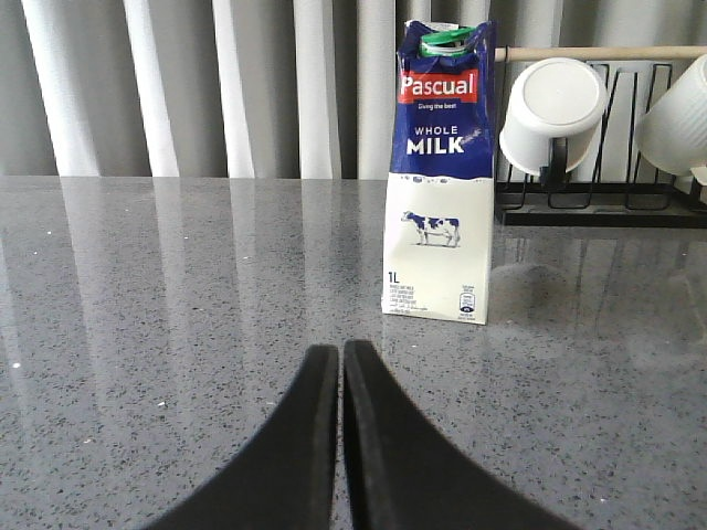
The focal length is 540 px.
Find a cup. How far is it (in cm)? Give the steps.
Location: (558, 98)
Edges: (528, 172), (574, 59)
Apparent size = √((574 − 528)² + (172 − 59)²) = 122 px
Physical size ≈ 11.7 cm
Depth = focal length × physical size ÷ apparent size = 540 × 11.7 ÷ 122 = 51.8 cm
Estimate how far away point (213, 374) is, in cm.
33.5
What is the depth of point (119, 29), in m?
0.787
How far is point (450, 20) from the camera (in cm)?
72.0
